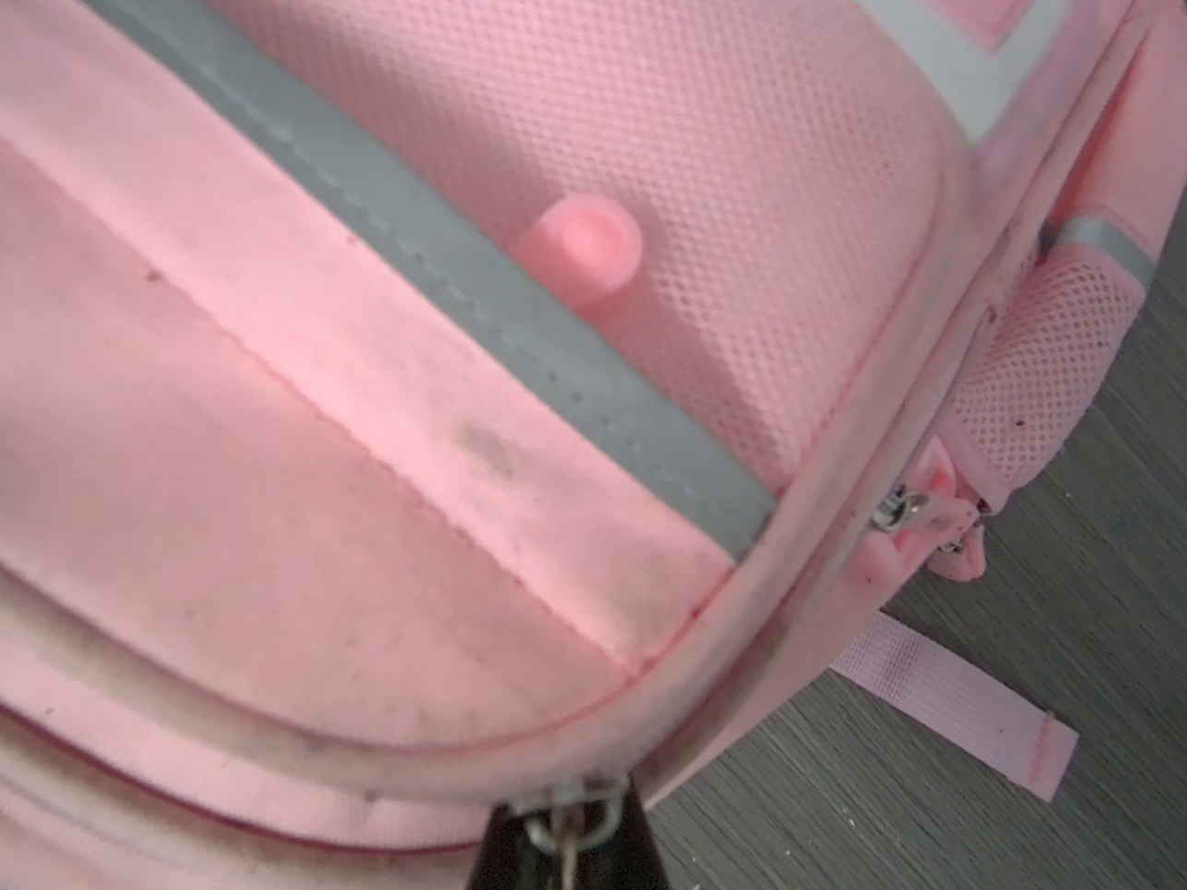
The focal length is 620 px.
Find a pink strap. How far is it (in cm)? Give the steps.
Position in the image: (893, 660)
Edges: (940, 734), (980, 670)
Apparent span = √((980 − 940)² + (734 − 670)²) = 75 px
Real span ≈ 2.6 cm
Depth = focal length × real span ÷ apparent span = 620 × 2.6 ÷ 75 = 21.5 cm
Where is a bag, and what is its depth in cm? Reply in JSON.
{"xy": [399, 313], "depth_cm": 7.1}
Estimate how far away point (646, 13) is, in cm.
8.6
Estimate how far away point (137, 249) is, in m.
0.076
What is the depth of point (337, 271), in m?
0.072
